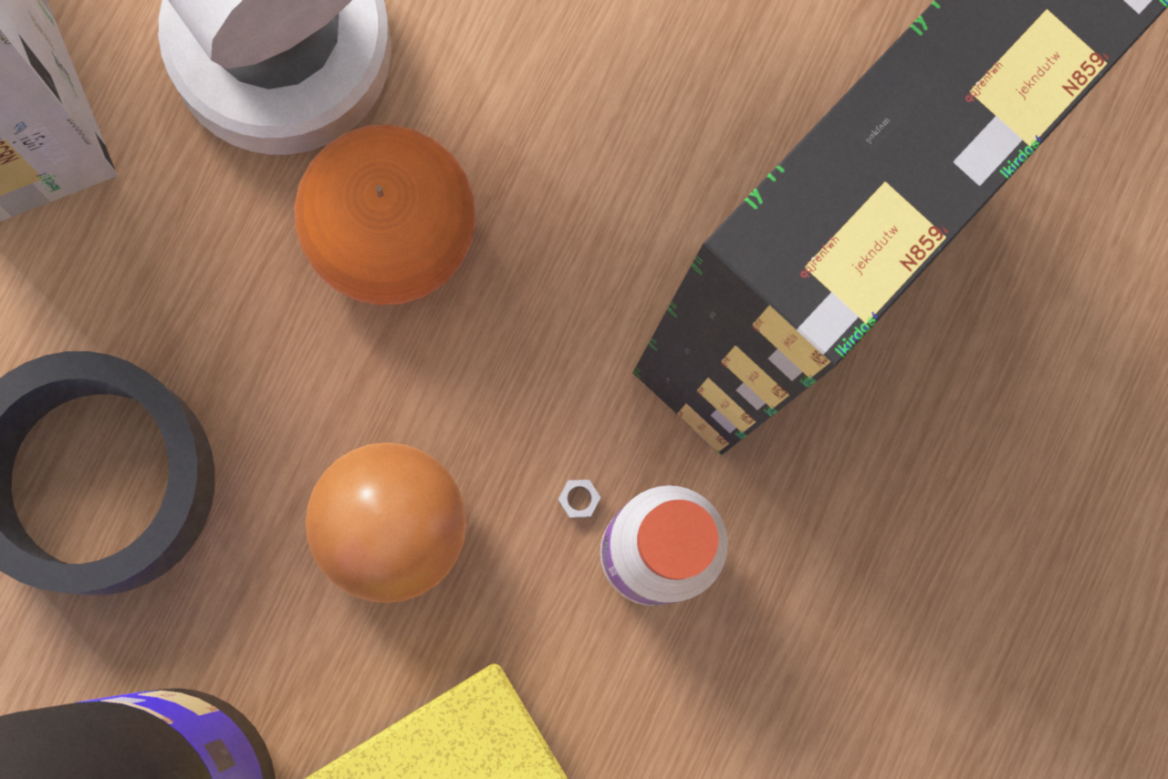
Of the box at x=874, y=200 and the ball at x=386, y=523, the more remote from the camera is the ball.
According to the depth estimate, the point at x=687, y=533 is 668 millimetres from the camera.
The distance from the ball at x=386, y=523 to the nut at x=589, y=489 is 104 millimetres.
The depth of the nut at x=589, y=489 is 772 millimetres.
